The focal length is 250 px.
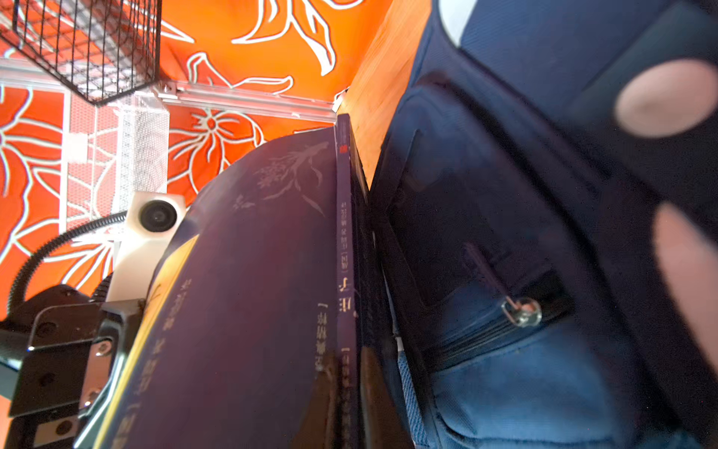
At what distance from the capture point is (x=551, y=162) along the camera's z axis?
83 mm

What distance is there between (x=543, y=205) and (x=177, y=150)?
65.4cm

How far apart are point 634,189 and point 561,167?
2.0cm

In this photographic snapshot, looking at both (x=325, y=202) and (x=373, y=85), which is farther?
(x=373, y=85)

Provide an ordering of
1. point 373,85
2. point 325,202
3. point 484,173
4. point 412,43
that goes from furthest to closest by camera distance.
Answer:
point 373,85
point 412,43
point 325,202
point 484,173

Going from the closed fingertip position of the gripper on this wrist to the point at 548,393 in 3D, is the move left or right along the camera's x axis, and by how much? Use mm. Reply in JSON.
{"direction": "right", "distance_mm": 72}

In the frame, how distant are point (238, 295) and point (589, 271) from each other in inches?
4.77

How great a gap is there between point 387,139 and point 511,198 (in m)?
0.112

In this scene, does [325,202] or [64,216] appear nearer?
[325,202]

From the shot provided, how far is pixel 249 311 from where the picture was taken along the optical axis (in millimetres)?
97

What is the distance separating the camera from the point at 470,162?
119 millimetres

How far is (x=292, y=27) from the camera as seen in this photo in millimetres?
399

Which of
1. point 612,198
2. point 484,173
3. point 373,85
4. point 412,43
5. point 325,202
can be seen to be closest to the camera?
point 612,198

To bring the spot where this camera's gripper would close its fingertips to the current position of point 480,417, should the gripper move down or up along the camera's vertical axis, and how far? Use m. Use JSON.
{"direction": "down", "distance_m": 0.040}

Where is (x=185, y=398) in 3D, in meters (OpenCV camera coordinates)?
(-0.053, 0.055, 0.081)

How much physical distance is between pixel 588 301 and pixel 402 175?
122 millimetres

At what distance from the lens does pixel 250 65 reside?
0.489 meters

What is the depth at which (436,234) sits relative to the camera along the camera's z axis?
15.0 centimetres

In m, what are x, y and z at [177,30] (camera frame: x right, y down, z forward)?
(-0.278, -0.281, 0.406)

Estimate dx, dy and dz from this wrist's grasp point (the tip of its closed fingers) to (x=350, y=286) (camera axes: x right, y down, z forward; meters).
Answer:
(0.001, -0.024, 0.009)

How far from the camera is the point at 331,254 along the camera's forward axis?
115 millimetres

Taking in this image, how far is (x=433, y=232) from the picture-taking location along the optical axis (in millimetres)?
153

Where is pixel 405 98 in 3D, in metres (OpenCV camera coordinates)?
(0.034, -0.069, 0.157)

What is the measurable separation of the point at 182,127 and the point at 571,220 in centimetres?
67.3

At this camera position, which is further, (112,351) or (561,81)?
(112,351)

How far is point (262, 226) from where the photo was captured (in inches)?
4.86

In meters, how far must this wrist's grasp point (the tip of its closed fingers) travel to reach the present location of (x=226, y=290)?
0.055
